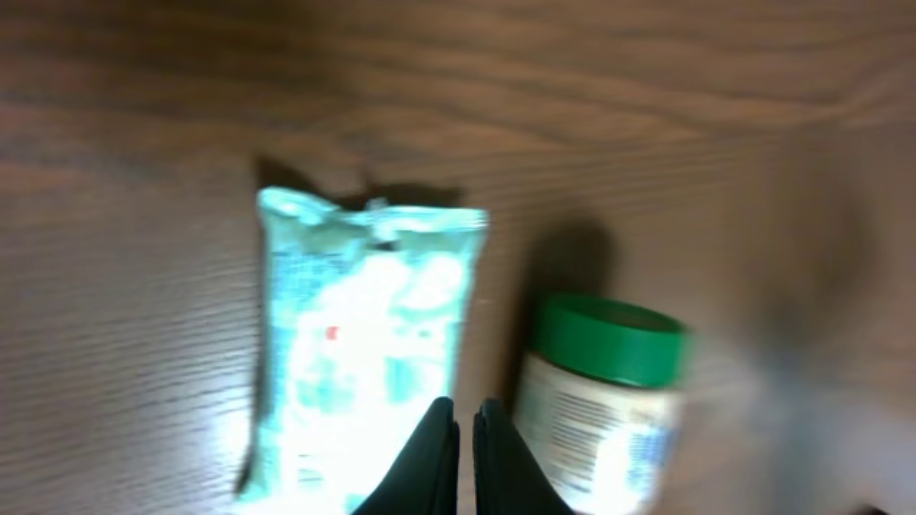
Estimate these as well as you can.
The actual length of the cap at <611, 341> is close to 2 inches.
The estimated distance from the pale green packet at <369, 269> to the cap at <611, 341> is 4 inches.
